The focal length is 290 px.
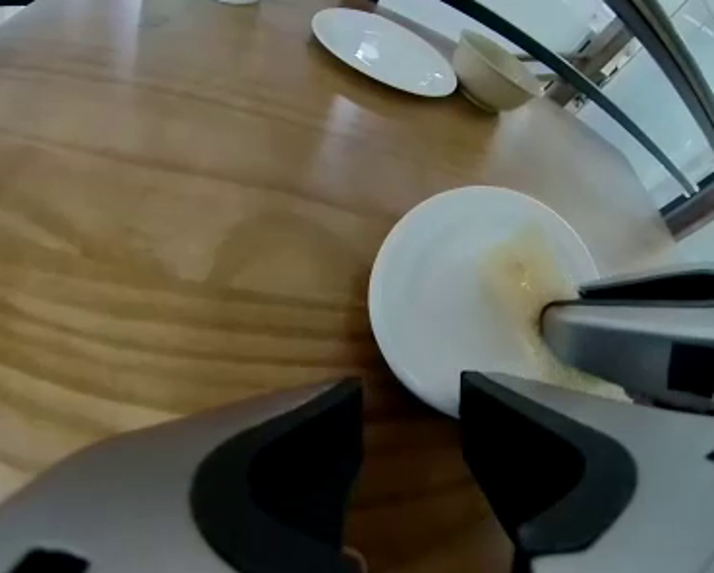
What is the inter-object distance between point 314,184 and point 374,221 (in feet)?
0.122

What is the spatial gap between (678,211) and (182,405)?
1685 mm

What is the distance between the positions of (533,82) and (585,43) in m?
2.330

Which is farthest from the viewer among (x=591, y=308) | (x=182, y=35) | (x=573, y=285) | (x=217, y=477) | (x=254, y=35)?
(x=254, y=35)

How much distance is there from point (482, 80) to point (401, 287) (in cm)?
24.3

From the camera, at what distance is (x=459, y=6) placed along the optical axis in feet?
1.092

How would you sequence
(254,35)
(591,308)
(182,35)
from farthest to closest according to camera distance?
(254,35)
(182,35)
(591,308)

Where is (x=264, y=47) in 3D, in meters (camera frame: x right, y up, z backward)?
(-0.079, 0.179, -0.181)

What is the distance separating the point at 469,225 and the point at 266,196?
0.109 metres

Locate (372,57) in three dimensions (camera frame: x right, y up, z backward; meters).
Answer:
(0.008, 0.209, -0.220)

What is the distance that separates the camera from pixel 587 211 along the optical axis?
0.840 ft

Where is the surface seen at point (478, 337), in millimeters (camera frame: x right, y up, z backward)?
(58, -26, -133)

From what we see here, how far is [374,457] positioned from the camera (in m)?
0.108

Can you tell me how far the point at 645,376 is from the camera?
0.072 meters

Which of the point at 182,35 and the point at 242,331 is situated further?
the point at 182,35

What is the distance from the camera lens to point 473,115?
0.803 ft

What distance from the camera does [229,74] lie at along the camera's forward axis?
158 millimetres

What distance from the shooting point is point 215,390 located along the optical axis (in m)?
0.102

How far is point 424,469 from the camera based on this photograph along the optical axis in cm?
11.1

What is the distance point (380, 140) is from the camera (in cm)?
17.9

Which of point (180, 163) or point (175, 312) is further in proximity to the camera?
point (180, 163)

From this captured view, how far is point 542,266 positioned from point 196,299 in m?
0.153

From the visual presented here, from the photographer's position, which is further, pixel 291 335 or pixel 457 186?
pixel 457 186
